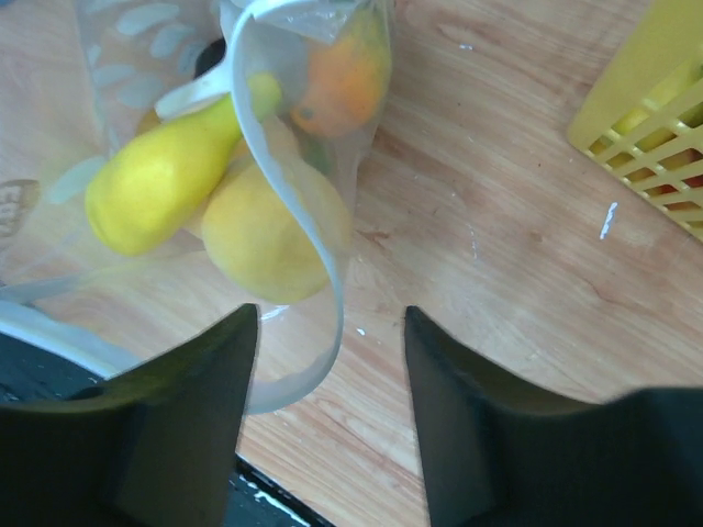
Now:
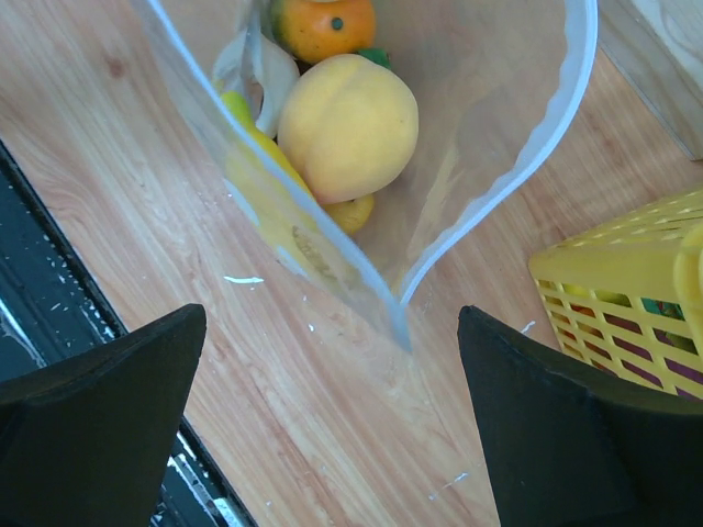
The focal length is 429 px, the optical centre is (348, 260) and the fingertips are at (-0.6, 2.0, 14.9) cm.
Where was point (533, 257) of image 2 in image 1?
[569, 128]
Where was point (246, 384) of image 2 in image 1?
[323, 423]
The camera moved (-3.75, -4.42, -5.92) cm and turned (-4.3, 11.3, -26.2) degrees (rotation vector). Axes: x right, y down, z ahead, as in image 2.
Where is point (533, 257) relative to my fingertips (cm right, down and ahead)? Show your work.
Same point in image 1: (569, 128)
Lens distortion: small
With the camera's turn undone = (569, 128) rotated by (4.3, -11.3, 26.2) degrees = (514, 192)
Shift in y = 192 - 257 = -65 px
Pixels from centre = 192 - 260 = -68 px
Depth = (focal length * move down - pixels from centre * move ahead) / shift = (429 * (-4.42) - (-68) * (-5.92)) / (-65) = (-1896.18 - 402.56) / (-65) = -2298.74 / (-65) = 35.4 cm
Right of the camera = (x - centre x) * depth / focal length = (533 - 348) * 35.4 / 429 = 15.3 cm
Down from the camera = (y - centre y) * depth / focal length = (257 - 260) * 35.4 / 429 = -0.2 cm
From the fingertips = (right, down, depth) - fingertips = (15.3, -0.2, 35.4) - (-0.6, 2.0, 14.9) = (15.9, -2.2, 20.5) cm
Between the fingers? no
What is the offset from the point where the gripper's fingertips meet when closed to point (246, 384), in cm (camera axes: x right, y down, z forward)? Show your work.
Same point in image 1: (323, 423)
Lens distortion: small
With the camera's turn undone = (323, 423) rotated by (4.3, -11.3, 26.2) degrees = (176, 347)
Shift in x = 176 - 246 = -70 px
Pixels from centre = 176 - 348 = -172 px
Depth = (focal length * move right - pixels from centre * move ahead) / shift = (429 * (-3.75) - (-172) * (-5.92)) / (-70) = (-1608.75 - 1018.24) / (-70) = -2626.99 / (-70) = 37.5 cm
Right of the camera = (x - centre x) * depth / focal length = (246 - 348) * 37.5 / 429 = -8.9 cm
Down from the camera = (y - centre y) * depth / focal length = (384 - 260) * 37.5 / 429 = 10.8 cm
From the fingertips = (right, down, depth) - fingertips = (-8.9, 10.8, 37.5) - (-0.6, 2.0, 14.9) = (-8.3, 8.8, 22.6) cm
Between the fingers? no
